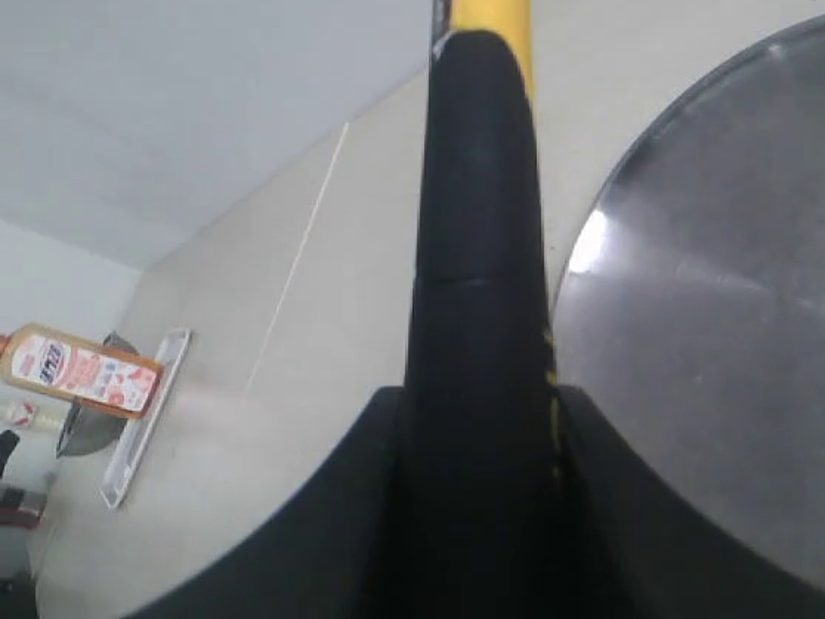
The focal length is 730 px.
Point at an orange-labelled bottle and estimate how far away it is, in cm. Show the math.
Location: (74, 370)
Opposite edges: (68, 401), (87, 340)
Size in the image = √((87 - 68)² + (401 - 340)²) = 64 px
Actual size ≈ 9.2 cm
Depth = focal length × actual size / size in the image = 730 × 9.2 / 64 = 104.9 cm
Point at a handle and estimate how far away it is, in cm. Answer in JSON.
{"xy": [473, 206], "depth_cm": 10.3}
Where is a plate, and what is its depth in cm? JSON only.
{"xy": [739, 294], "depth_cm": 25.9}
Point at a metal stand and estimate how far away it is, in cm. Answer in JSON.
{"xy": [141, 420], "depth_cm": 113.7}
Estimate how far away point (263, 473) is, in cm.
60.5
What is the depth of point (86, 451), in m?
1.26
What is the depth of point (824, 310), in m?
0.23
